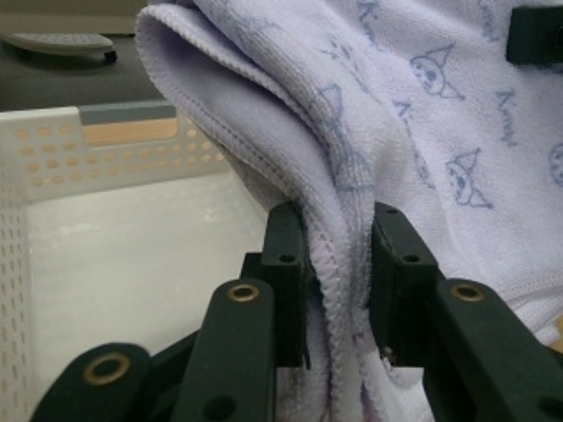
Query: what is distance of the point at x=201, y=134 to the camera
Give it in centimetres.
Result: 37.5 cm
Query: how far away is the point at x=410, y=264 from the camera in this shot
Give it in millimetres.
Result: 74 mm
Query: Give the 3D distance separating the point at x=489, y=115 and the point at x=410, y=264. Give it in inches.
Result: 5.2 in
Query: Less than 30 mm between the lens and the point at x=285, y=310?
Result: nope
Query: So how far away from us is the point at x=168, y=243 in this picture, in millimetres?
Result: 332 mm
